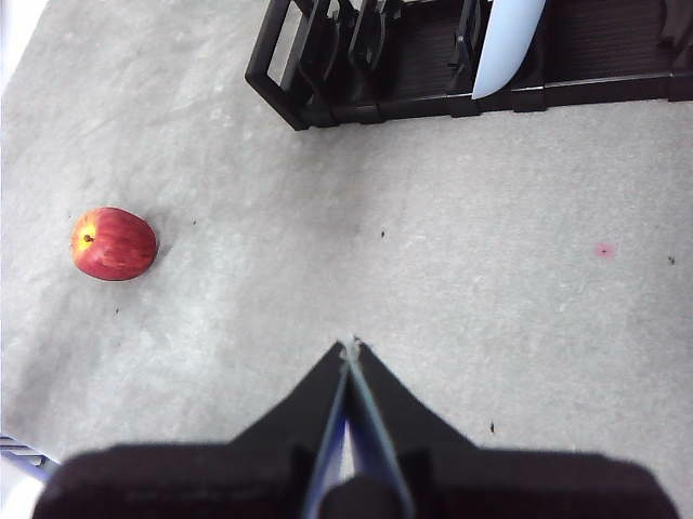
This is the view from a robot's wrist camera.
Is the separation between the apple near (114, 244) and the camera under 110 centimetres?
Yes
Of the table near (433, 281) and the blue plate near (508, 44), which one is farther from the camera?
The table
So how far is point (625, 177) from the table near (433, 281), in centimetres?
14.4 centimetres
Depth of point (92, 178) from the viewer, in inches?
23.9 inches
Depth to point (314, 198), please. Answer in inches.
17.3 inches
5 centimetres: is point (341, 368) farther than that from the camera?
Yes
